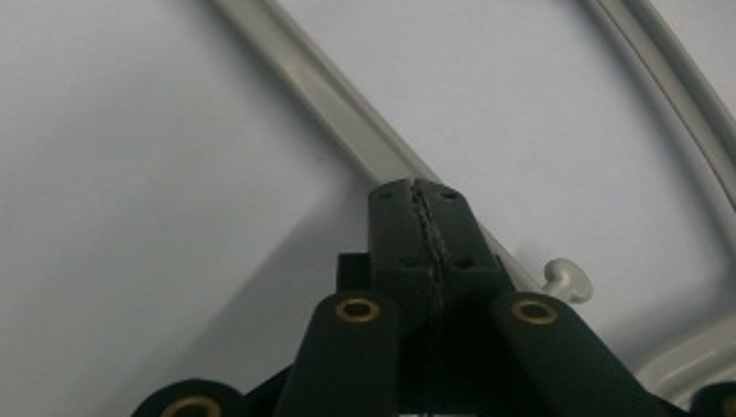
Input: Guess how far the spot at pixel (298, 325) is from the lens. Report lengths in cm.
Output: Estimated at 10.6cm.
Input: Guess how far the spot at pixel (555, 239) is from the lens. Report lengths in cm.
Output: Estimated at 13.7cm.
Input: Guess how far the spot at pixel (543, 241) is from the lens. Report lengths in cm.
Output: Estimated at 13.6cm.
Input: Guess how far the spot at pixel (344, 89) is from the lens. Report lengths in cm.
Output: Estimated at 13.6cm.
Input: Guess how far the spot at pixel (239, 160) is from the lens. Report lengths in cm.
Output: Estimated at 11.9cm.
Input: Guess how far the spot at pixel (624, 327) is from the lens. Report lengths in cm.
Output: Estimated at 13.1cm.
